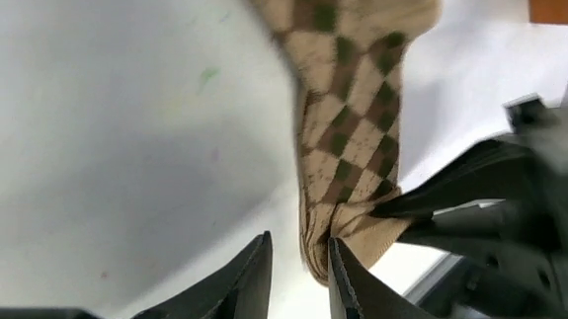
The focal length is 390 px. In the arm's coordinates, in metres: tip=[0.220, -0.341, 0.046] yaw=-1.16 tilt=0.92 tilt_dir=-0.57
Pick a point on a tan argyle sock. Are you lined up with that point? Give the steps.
Tan argyle sock: pixel (346, 17)
Going straight down, the gripper lands at: (241, 214)
Offset right in the picture ≈ 0.052 m
Offset up in the picture ≈ 0.081 m
Picture right, in the arm's axes = (cos(yaw), sin(yaw)) = (cos(-1.16), sin(-1.16)) = (0.399, -0.917)
Picture up, in the arm's axes = (-sin(yaw), cos(yaw)) = (0.917, 0.399)
Move = offset right * picture right + offset up * picture up = 0.052 * (0.399, -0.917) + 0.081 * (0.917, 0.399) = (0.095, -0.015) m
Target = tip + move = (0.220, -0.341) + (0.095, -0.015) = (0.315, -0.356) m
Distance to move = sqrt(0.095^2 + (-0.015)^2) = 0.096 m
Lined up (within 0.02 m)? 0.096 >= 0.02, so no
